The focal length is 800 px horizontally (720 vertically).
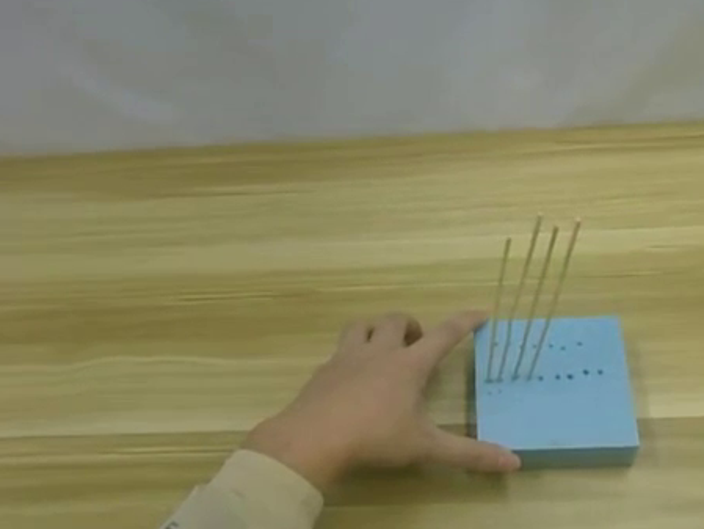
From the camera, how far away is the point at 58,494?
1.874 feet

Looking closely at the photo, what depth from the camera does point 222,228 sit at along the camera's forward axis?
2.184ft

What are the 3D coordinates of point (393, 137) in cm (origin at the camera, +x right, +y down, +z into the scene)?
(3.7, -12.4, 70.3)

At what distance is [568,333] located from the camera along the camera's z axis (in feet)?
1.697

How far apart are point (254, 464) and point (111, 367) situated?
243 mm

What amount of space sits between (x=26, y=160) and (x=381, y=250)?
0.355 metres

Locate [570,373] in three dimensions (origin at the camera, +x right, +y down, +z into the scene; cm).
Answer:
(14.0, 7.7, 50.3)

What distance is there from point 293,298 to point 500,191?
0.193 metres

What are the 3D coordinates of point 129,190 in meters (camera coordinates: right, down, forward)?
(-0.188, -0.070, 0.706)

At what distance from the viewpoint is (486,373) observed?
517 mm

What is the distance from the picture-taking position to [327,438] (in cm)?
42.6

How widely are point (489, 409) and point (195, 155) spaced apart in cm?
37.9

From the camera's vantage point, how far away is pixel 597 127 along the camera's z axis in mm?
666

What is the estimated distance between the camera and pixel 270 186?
689mm

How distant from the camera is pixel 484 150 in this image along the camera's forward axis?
0.679m

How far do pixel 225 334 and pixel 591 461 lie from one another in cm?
29.0

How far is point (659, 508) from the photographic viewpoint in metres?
0.487

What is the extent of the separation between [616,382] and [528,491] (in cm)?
9.8
